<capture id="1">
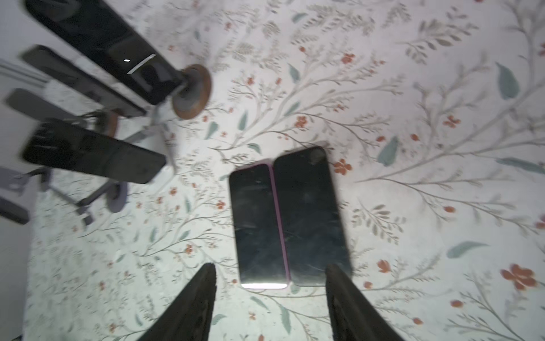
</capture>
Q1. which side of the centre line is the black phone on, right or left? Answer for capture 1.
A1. Left

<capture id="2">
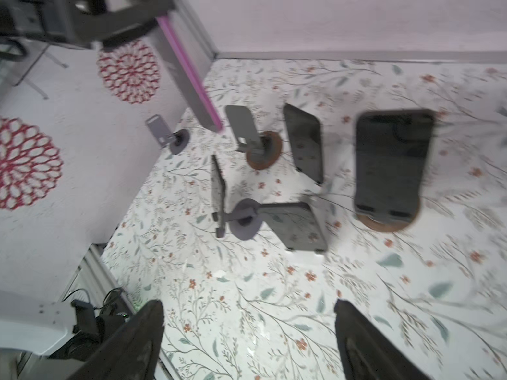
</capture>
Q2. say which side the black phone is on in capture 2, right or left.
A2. Right

